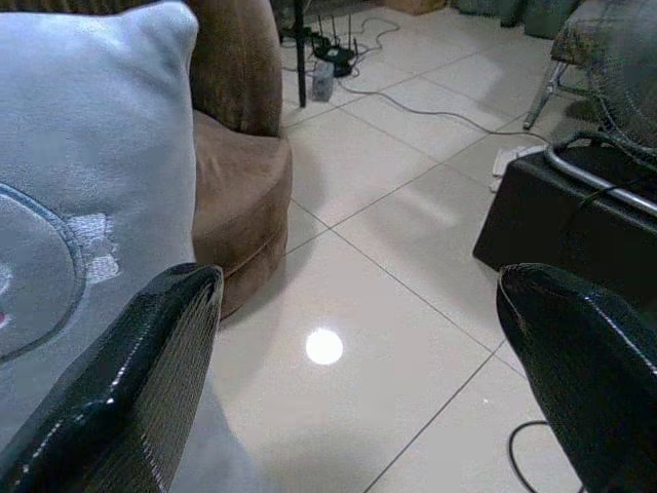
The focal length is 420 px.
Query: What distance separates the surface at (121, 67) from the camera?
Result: About 18.4 cm
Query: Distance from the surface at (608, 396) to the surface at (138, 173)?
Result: About 17.9 cm
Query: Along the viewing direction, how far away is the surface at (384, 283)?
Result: About 102.9 cm
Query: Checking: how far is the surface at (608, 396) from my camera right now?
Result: About 6.7 cm
